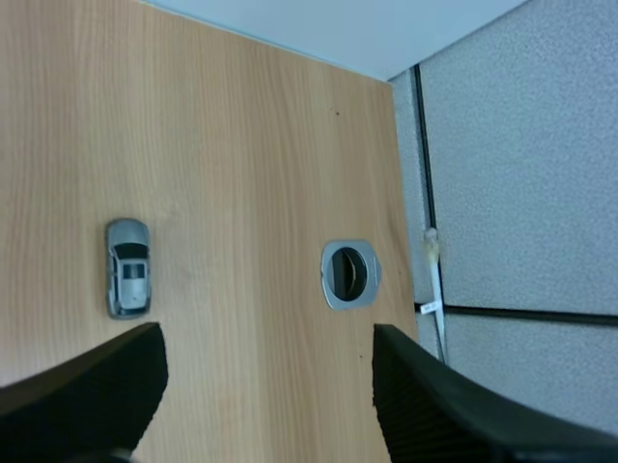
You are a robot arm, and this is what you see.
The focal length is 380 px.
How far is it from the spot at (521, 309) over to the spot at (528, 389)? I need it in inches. around 3.0 inches
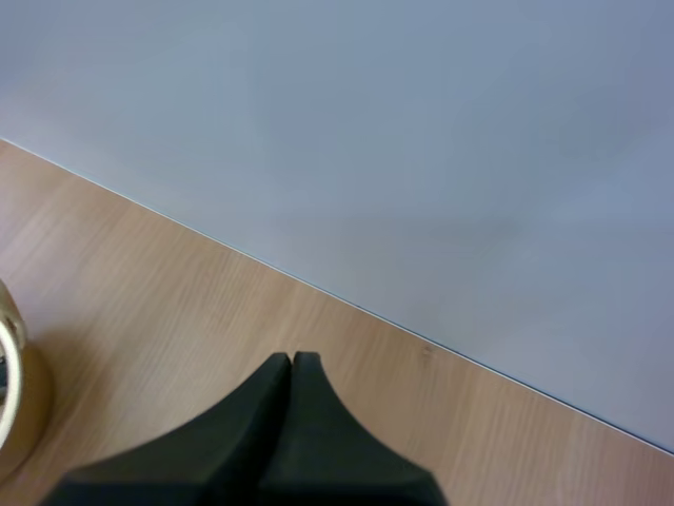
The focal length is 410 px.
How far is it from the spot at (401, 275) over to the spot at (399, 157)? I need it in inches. around 4.6 inches
